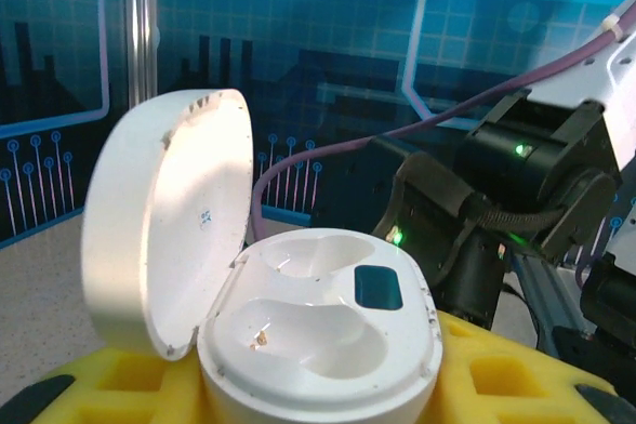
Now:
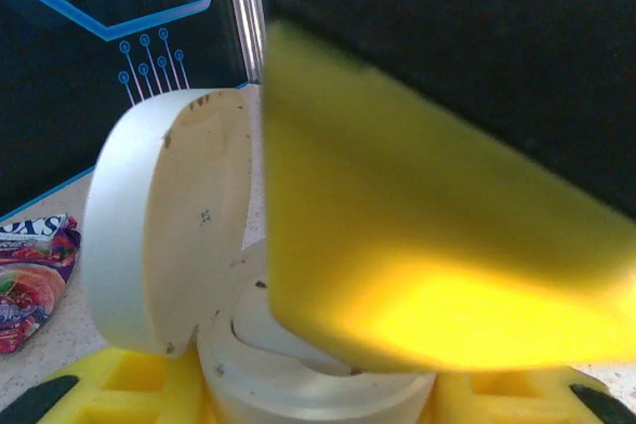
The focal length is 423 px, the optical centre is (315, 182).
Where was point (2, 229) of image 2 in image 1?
out of view
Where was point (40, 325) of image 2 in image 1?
out of view
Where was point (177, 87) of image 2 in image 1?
[60, 188]
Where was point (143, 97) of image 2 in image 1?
[21, 196]
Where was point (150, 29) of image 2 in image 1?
[43, 131]
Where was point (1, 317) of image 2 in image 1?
out of view
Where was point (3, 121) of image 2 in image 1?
out of view
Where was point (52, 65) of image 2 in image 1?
out of view
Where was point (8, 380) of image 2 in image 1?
out of view
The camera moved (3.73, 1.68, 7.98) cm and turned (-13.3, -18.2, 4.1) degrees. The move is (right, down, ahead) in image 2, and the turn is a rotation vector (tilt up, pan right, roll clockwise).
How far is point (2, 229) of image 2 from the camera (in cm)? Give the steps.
Same point in image 1: out of view, so can't triangulate
Depth: about 39.1 cm
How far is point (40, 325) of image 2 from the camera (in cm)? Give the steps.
Same point in image 1: out of view, so can't triangulate
Depth: about 33.6 cm
